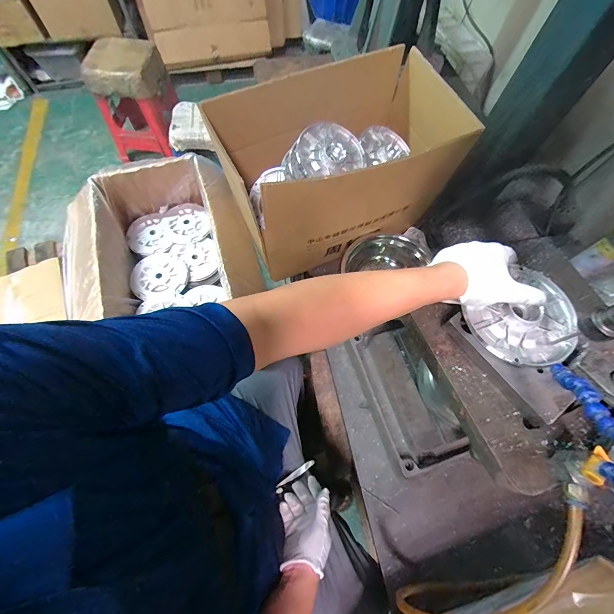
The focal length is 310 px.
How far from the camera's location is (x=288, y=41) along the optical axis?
2022 mm

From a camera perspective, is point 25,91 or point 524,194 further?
point 25,91

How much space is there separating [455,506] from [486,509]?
60 millimetres

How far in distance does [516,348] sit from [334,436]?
2.418 feet

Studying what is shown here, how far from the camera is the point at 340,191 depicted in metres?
0.556

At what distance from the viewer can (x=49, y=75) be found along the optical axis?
1.906 meters

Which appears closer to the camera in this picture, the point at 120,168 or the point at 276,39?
the point at 120,168

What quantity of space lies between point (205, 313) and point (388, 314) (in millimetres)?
199

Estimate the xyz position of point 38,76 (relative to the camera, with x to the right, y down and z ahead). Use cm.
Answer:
(-166.5, -143.1, 189.8)

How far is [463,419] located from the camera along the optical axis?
0.371 m

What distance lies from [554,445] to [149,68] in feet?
6.189

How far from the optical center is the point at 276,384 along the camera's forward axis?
0.672 metres

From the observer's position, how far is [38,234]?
1.535m

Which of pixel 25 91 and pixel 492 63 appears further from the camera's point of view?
pixel 25 91

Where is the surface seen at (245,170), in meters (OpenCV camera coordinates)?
(-0.151, -0.336, 0.753)

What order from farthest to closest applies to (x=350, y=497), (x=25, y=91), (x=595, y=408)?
(x=25, y=91), (x=350, y=497), (x=595, y=408)

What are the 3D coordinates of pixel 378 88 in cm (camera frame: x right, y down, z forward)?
(16.1, -49.4, 69.0)

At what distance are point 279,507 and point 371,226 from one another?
23.97 inches

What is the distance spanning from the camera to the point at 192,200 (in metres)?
0.865

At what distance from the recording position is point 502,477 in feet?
1.123

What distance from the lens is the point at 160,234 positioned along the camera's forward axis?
82.4 cm

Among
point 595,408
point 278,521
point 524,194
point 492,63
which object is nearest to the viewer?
point 595,408

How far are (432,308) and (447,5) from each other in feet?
5.161
